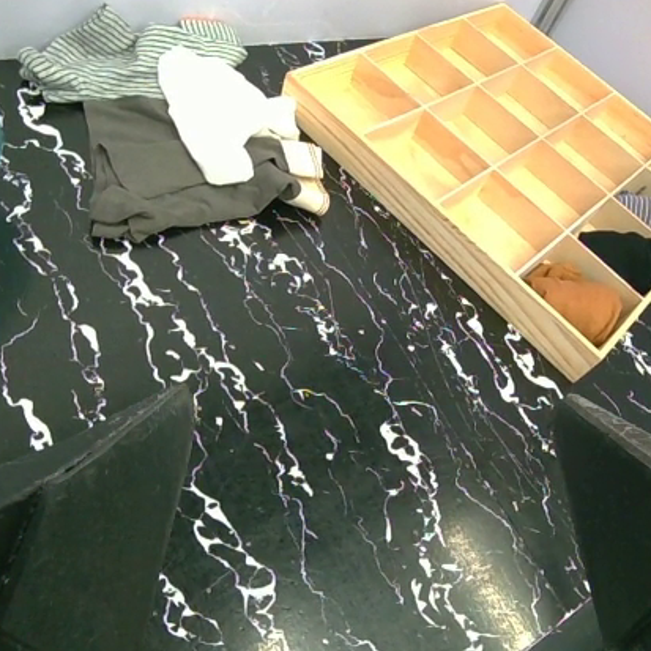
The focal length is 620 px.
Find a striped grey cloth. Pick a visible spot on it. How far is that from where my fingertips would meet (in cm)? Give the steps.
Where the fingertips would meet: at (374, 402), depth ≈ 14.9 cm
Striped grey cloth: at (101, 60), depth ≈ 61.9 cm
Ahead = object depth - fingertip depth = 61.9 - 14.9 = 47.0 cm
Right of the fingertips ≈ -28.3 cm
Down from the fingertips ≈ -28.6 cm
Total distance = sqrt(ahead^2 + right^2 + down^2) = sqrt(47.0^2 + (-28.3)^2 + (-28.6)^2) = 61.9 cm
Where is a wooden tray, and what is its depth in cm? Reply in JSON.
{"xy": [454, 104], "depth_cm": 76.4}
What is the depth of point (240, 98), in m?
0.635
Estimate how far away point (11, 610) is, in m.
0.076
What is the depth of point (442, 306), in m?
0.614
